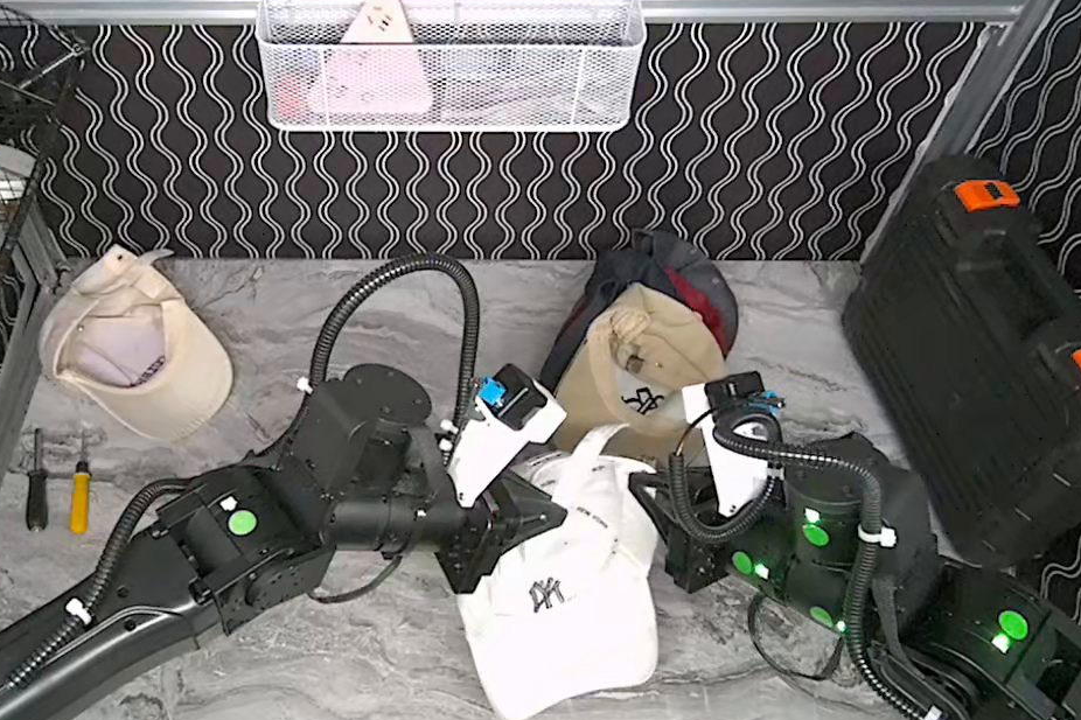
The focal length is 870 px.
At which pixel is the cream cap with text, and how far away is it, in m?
(118, 337), 1.138 m
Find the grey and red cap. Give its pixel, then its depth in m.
(677, 268), 1.166 m
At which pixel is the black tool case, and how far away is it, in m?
(967, 321), 0.891 m
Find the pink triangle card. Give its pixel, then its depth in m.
(353, 81), 0.893 m
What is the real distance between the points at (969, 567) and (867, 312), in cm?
63.9
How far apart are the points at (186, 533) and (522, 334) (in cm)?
74.4
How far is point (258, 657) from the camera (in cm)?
88.7
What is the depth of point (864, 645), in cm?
49.4
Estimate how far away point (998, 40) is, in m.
0.972
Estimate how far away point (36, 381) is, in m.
1.114
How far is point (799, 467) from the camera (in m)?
0.505
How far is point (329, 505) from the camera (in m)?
0.505
